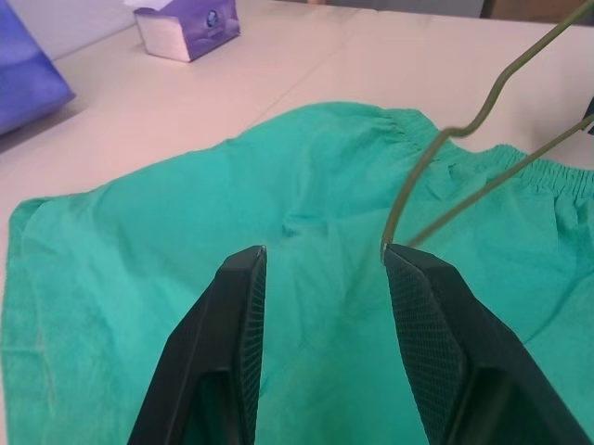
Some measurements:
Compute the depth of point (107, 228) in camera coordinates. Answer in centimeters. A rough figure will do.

25cm

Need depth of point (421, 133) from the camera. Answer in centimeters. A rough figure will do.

30cm

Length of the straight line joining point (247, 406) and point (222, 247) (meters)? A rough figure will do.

0.17m

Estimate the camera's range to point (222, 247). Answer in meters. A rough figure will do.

0.24m

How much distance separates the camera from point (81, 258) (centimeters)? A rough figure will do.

23cm

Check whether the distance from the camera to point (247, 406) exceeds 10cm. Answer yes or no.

No

